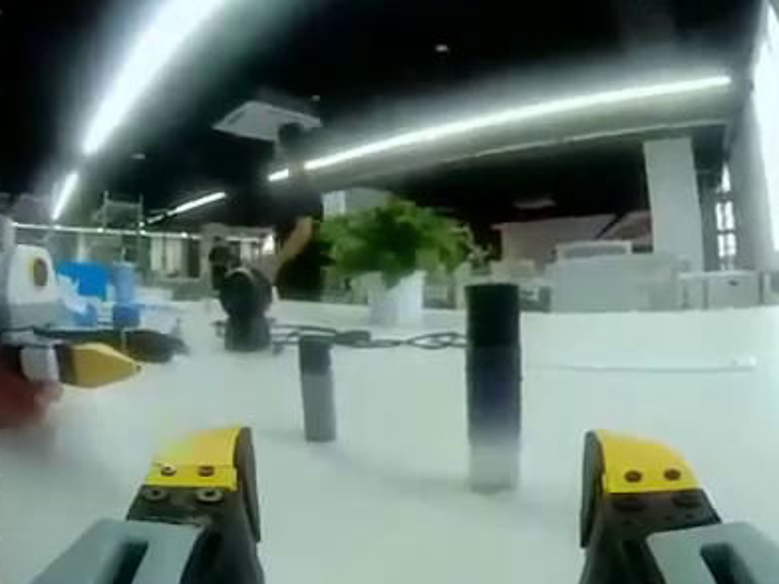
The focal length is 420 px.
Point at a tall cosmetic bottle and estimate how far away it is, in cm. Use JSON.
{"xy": [495, 386], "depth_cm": 21.8}
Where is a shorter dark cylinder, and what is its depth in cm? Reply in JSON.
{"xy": [316, 386], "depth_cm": 28.8}
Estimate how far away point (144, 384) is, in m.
0.37
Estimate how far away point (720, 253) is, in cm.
444.5
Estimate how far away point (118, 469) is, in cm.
17.8
